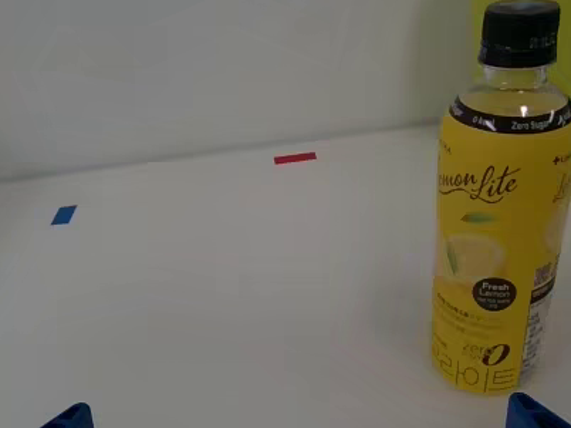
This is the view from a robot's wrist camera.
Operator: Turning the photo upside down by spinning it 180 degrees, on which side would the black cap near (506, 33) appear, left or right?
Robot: Left
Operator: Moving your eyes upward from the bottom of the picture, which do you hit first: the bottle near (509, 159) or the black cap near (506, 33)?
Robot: The bottle
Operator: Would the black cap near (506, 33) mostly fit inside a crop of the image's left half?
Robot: No
